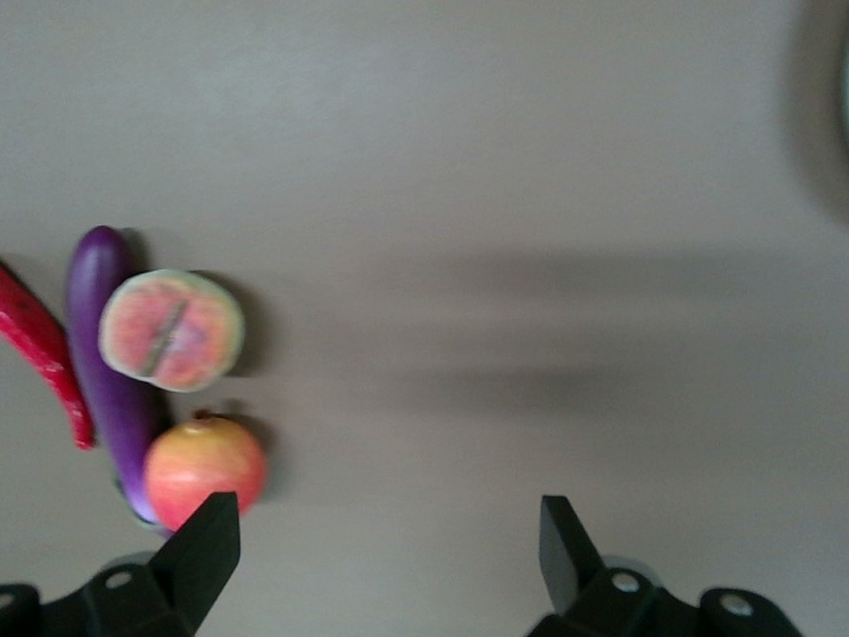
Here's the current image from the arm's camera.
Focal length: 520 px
The axial distance from the jaws to the red-yellow pomegranate located at column 207, row 454 is 6.6in.
To aim the arm at the peach located at column 173, row 325, jog it 5.5in left and 1.6in up.
The side-to-side move that centers the gripper on the red-yellow pomegranate located at column 207, row 454 is 5.2in left.
